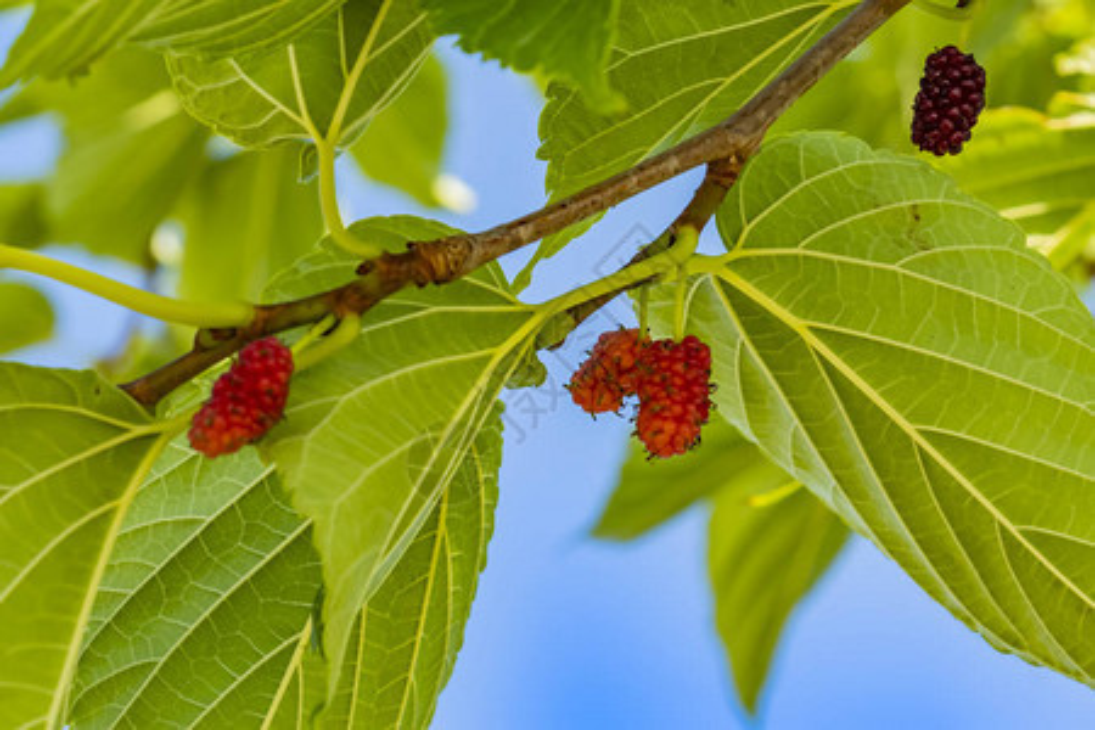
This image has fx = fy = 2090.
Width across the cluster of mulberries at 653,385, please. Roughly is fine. 2 cm
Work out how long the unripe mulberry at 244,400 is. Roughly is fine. 2 cm
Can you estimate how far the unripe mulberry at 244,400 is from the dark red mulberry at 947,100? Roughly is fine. 16 cm
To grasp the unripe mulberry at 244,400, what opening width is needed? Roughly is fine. 1 cm
